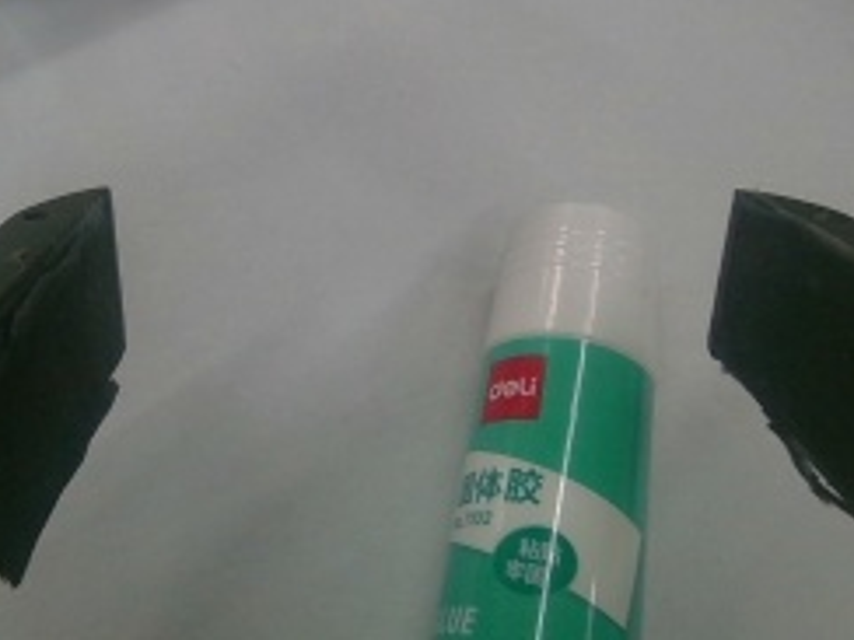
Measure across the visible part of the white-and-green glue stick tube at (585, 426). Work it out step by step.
Real size ≈ 2.3 cm
Opposite edges: (480, 417), (650, 432)
Size in the image = √((650 - 480)² + (432 - 417)²) = 171 px
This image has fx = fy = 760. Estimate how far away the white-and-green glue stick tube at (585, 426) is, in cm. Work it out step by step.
Distance = focal length · real size / size in the image = 760 · 2.3 / 171 = 10.2 cm
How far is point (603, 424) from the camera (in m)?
0.102
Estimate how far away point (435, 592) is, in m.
0.110
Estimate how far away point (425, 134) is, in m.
0.161
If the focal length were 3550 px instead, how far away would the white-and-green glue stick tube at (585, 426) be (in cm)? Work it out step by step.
Distance = focal length · real size / size in the image = 3550 · 2.3 / 171 = 47.7 cm
